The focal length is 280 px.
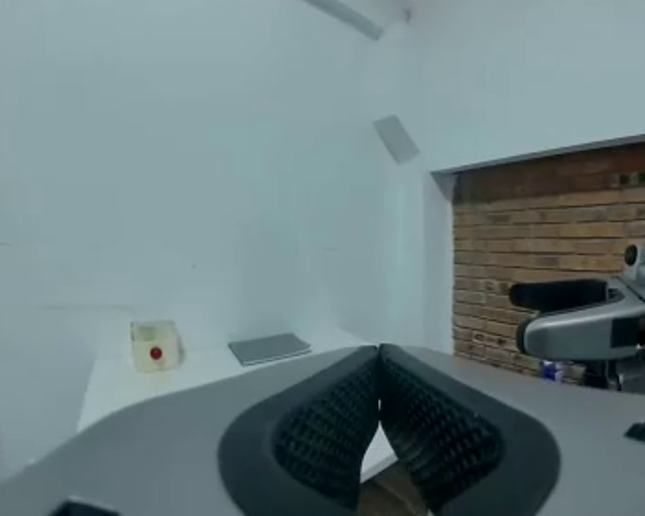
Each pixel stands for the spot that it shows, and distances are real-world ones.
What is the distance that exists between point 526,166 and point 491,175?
0.557 feet

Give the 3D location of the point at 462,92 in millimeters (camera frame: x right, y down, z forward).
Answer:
(605, -735, 991)

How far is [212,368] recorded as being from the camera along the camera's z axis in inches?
30.60

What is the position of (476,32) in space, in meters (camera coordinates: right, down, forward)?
(0.672, -1.031, 0.882)

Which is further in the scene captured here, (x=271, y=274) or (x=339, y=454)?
(x=271, y=274)

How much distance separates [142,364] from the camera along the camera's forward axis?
2.320ft

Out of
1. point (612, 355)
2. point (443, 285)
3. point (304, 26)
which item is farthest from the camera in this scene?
point (443, 285)

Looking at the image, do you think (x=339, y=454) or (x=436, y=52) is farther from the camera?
(x=436, y=52)

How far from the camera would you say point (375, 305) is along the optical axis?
1265 millimetres

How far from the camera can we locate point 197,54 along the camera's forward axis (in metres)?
0.793

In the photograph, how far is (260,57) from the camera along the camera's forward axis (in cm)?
90.3

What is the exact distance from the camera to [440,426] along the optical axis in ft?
0.244

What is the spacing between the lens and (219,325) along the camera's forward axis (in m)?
0.922

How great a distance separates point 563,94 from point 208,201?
130.8cm

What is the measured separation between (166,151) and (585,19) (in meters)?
1.569

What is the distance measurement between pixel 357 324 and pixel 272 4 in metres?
1.427

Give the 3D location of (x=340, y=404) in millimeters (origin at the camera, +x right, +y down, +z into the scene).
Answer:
(5, 49, 90)

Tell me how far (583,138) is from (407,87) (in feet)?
2.709

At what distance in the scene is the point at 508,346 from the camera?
41.74 inches

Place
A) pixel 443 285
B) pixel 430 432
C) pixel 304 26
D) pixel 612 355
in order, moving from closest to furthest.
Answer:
1. pixel 430 432
2. pixel 612 355
3. pixel 304 26
4. pixel 443 285

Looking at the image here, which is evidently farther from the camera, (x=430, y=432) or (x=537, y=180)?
(x=537, y=180)

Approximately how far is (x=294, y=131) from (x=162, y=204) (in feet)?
1.768

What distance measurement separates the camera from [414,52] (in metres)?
1.150
